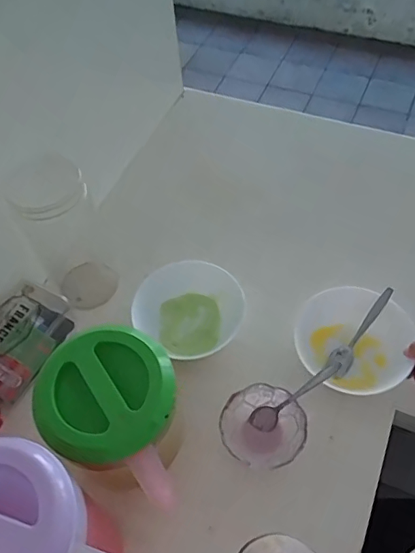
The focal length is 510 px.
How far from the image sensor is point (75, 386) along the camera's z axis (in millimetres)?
489

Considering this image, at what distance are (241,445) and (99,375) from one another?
193mm

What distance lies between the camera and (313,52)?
6.673 feet

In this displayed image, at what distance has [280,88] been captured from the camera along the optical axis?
210.1 cm

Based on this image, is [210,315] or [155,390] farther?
[210,315]

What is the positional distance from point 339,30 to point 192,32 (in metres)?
0.696

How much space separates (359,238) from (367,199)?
70 millimetres

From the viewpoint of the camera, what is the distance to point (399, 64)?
206.3 cm

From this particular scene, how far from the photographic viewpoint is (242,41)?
7.294 feet

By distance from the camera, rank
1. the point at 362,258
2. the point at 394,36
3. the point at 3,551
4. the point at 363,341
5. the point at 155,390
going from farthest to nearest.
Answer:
the point at 394,36, the point at 362,258, the point at 363,341, the point at 155,390, the point at 3,551

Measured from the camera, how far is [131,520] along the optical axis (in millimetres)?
510

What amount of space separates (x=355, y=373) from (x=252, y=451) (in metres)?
0.165

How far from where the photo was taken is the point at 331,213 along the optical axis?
36.16 inches

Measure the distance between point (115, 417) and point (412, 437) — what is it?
39.3 centimetres

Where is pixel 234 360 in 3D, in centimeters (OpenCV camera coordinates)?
(3.4, 10.6, 63.7)

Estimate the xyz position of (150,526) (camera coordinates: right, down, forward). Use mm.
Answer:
(-59, 255, 511)

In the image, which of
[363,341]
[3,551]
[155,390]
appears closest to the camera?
[3,551]

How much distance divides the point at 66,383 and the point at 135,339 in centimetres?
7.9

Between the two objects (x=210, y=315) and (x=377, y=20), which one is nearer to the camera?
(x=210, y=315)

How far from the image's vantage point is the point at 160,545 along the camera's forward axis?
19.78 inches

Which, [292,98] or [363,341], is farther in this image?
[292,98]

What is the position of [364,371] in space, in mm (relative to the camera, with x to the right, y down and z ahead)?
(199, 120, 636)

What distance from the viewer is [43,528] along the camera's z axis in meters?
0.354
